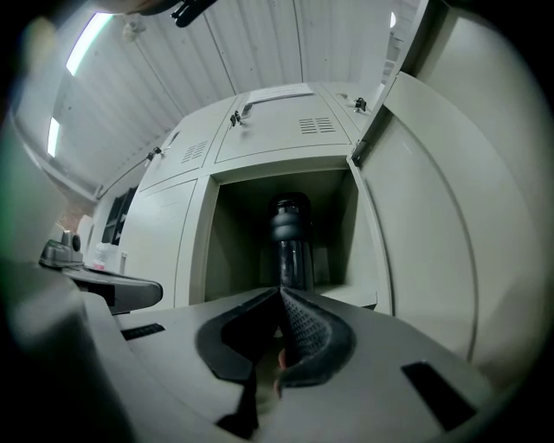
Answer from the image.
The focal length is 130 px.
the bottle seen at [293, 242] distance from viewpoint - 22.5 centimeters.
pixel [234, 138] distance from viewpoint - 25.9 centimeters.
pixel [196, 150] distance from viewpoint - 27.1 centimeters.
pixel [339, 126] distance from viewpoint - 22.4 centimeters.
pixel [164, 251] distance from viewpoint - 17.8 centimeters.
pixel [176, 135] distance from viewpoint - 36.5 centimeters.
